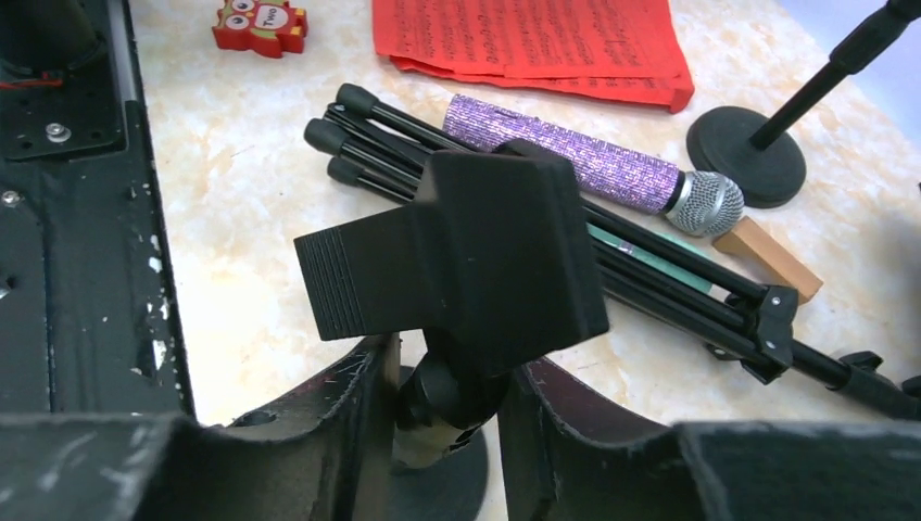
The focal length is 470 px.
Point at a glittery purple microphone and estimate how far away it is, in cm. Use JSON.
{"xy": [621, 174], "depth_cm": 35.4}
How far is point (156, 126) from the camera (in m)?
0.349
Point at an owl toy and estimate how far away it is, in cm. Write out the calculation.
Location: (260, 26)
Opposite edges: (213, 29), (307, 29)
Size in the image = 307 - 213 = 94 px
Physical size ≈ 7.5 cm
Distance from the camera = focal length * physical size / size in the image = 470 * 7.5 / 94 = 37.5 cm
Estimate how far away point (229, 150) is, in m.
0.349
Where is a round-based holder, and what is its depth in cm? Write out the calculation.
Location: (766, 170)
Opposite edges: (698, 119), (797, 190)
Size in the image = sqrt((797 - 698)^2 + (190 - 119)^2) = 122 px
Physical size ≈ 10.5 cm
Distance from the camera = focal length * physical size / size in the image = 470 * 10.5 / 122 = 40.5 cm
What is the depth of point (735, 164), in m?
0.407
